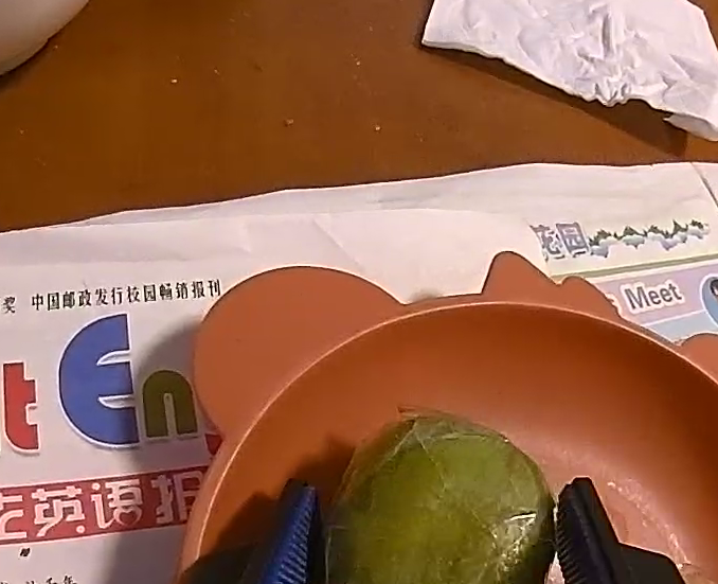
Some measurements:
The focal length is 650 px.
**Question:** Tell me the distance from the viewpoint to the crumpled napkin. Report lengths in mm.
**Answer:** 282

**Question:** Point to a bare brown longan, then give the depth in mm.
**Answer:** Not in the image

**Question:** Please tell me the depth of the terracotta plate located at (x=650, y=397) as seen from the camera. Report lengths in mm.
**Answer:** 156

**Question:** Let me know the depth of the plastic-wrapped green fruit. Report lengths in mm.
**Answer:** 98

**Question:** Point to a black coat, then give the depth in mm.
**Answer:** Black coat not found

